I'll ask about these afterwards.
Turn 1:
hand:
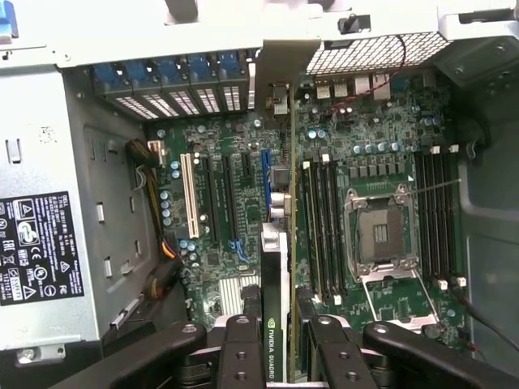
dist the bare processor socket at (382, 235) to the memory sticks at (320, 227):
71 mm.
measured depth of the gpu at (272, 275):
130 mm.
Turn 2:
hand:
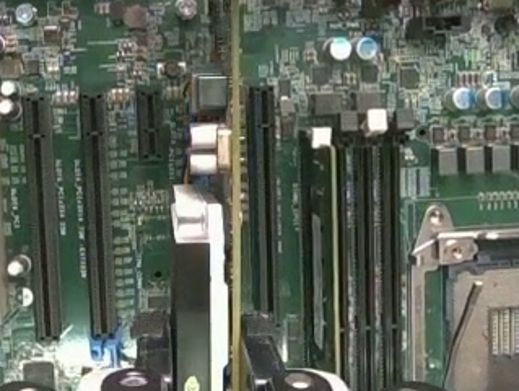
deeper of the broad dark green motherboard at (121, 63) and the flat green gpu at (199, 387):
The broad dark green motherboard.
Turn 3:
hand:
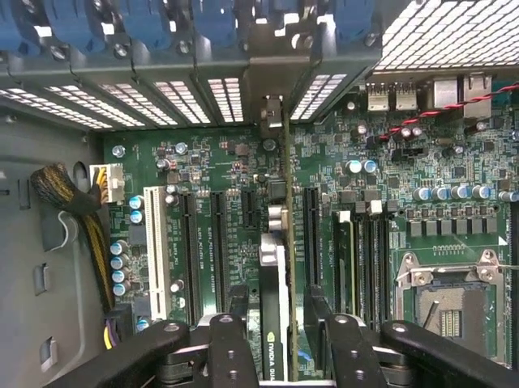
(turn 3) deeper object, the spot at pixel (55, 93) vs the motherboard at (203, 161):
The motherboard at (203, 161).
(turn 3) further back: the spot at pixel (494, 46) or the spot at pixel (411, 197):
The spot at pixel (411, 197).
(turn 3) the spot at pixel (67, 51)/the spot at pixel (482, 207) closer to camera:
The spot at pixel (67, 51).
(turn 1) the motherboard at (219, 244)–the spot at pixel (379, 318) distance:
197 mm.
